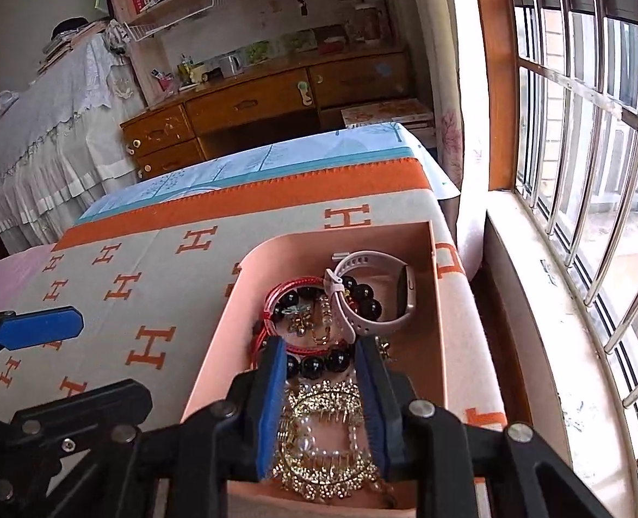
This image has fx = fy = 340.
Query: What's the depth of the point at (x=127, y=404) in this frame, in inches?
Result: 3.8 inches.
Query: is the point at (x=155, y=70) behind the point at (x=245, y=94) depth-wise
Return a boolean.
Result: True
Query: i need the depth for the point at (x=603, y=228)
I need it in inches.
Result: 19.2 inches.
